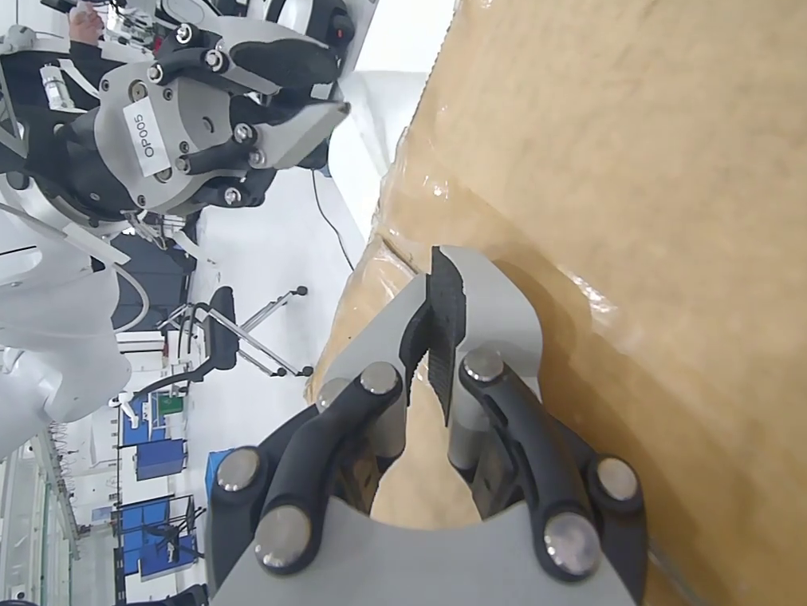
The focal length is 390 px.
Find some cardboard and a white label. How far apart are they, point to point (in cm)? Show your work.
Cardboard: pixel (690, 102), depth: about 8.0 cm
White label: pixel (144, 132), depth: about 18.2 cm
Difference across the image: about 20.2 cm
Depth difference = 18.2 - 8.0 = 10.2 cm
Total distance = sqrt(difference across the image^2 + depth difference^2) = sqrt(20.2^2 + 10.2^2) = 22.6 cm
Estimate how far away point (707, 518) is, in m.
0.074
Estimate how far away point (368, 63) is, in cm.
51.9
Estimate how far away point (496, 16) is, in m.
0.118
